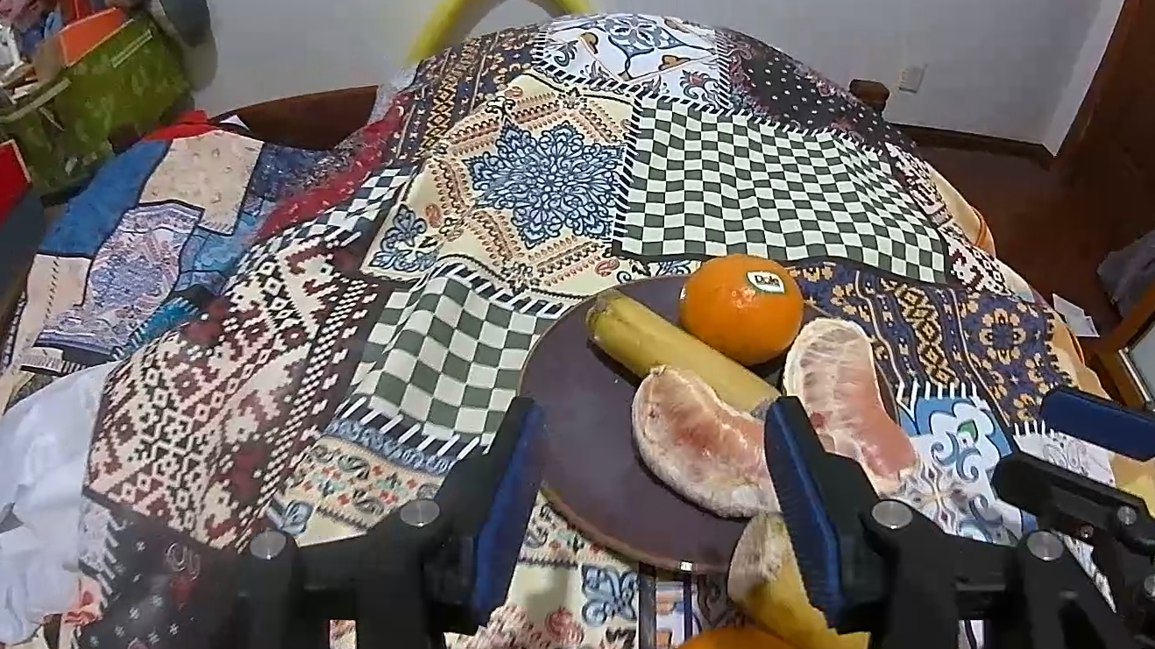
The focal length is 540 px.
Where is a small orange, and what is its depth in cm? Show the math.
Location: (742, 304)
Edges: (692, 275), (795, 334)
Span in the image = √((795 - 692)² + (334 - 275)²) = 119 px
Actual span ≈ 6.3 cm
Distance = focal length · actual span / span in the image = 540 · 6.3 / 119 = 28.6 cm
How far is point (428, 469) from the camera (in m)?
0.22
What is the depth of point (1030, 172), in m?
1.80
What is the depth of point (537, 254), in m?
0.35
